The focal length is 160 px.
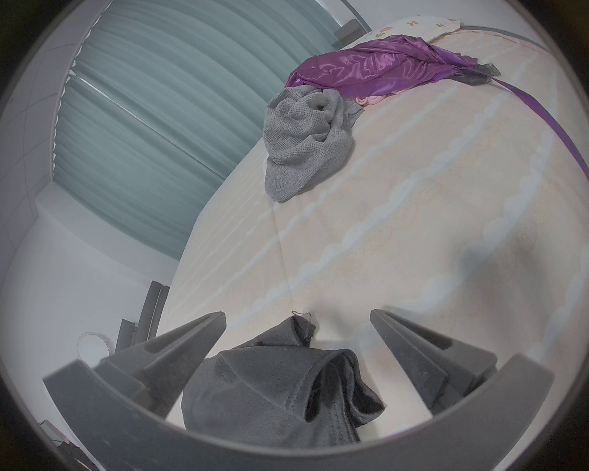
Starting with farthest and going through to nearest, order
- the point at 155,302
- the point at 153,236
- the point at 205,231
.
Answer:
the point at 153,236, the point at 155,302, the point at 205,231

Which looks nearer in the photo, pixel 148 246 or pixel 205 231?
pixel 205 231

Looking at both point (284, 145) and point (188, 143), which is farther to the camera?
point (188, 143)

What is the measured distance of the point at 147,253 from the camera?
1.79 m

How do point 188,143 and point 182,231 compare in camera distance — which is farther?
point 182,231

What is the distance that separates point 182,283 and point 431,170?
2.578ft

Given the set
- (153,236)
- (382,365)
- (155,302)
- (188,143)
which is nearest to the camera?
(382,365)

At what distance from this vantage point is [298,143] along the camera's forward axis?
0.20m

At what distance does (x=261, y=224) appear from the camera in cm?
27.8

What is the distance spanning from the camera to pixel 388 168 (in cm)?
14.2

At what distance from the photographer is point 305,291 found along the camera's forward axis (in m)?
0.15

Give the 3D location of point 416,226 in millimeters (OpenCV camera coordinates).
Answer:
(91, -7, 102)

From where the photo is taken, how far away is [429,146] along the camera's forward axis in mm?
116

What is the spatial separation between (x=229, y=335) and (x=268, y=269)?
0.11 metres

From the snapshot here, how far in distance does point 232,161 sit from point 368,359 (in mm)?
1579

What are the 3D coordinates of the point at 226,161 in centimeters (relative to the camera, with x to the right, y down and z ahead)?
(-62.4, -68.5, 131.2)

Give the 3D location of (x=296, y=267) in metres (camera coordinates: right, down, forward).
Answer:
(0.003, 0.034, 0.170)

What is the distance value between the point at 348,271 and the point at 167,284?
8.483 ft

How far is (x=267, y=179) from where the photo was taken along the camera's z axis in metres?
0.28

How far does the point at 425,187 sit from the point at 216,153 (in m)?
1.57

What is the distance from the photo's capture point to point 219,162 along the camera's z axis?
51.47 inches

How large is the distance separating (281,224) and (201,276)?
326mm

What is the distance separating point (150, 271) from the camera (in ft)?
5.62
